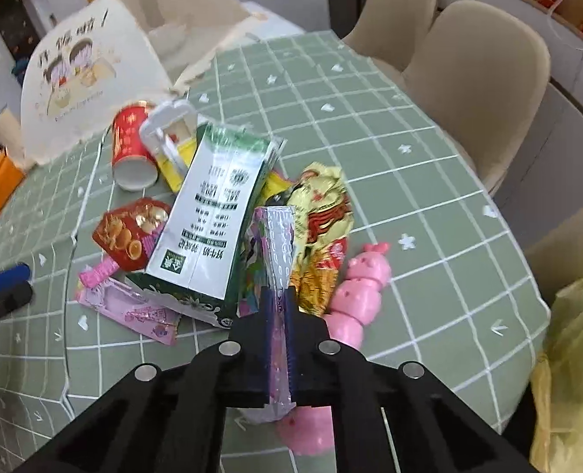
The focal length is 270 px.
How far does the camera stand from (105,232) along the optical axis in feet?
0.655

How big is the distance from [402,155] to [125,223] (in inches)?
10.50

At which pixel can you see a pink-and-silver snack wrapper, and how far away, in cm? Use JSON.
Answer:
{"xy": [276, 249], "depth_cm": 13.2}

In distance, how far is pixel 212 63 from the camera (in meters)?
0.401

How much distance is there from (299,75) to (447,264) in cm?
31.4

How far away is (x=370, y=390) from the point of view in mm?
61

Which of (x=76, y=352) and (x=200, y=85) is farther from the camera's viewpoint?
(x=200, y=85)

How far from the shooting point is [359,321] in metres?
0.152

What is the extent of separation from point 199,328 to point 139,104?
0.814 feet

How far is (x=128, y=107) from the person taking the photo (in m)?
0.240

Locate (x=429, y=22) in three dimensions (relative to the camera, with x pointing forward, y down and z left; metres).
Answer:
(0.626, -0.734, -0.498)

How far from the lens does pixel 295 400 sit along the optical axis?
0.069 metres

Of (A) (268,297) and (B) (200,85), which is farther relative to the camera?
(B) (200,85)

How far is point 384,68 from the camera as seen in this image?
0.918 metres

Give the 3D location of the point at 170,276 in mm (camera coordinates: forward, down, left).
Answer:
(153, 25, 74)

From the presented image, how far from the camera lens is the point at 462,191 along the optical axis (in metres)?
0.218

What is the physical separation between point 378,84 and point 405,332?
1.021ft

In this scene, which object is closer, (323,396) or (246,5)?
(323,396)
